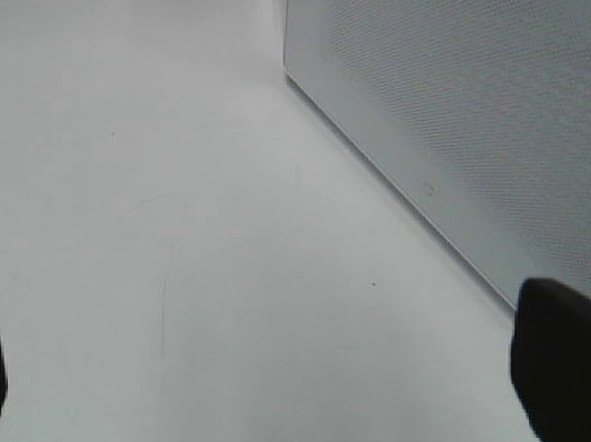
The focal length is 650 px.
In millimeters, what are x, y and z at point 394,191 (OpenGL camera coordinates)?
(71, 21, -471)

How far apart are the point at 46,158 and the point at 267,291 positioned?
7.92 inches

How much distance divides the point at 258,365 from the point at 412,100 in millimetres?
186

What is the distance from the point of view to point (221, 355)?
38.6 centimetres

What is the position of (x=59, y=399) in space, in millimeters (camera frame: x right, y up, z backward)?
(-133, -100, -365)

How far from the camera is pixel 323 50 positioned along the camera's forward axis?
1.553 feet

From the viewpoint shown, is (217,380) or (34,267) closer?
(217,380)

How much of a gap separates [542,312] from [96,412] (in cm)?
30.5

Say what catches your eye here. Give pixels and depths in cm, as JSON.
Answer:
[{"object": "white counter", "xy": [104, 213], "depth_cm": 44.8}]

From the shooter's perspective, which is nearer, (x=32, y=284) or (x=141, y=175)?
(x=32, y=284)

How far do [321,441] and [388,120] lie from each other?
208mm

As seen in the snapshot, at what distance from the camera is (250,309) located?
406mm

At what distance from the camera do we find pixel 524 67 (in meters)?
0.322

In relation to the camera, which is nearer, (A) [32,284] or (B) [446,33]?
(B) [446,33]

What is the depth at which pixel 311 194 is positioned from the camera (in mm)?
466

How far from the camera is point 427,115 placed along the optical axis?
400 millimetres

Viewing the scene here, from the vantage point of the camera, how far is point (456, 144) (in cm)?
38.7

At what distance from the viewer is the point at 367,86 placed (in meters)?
0.442
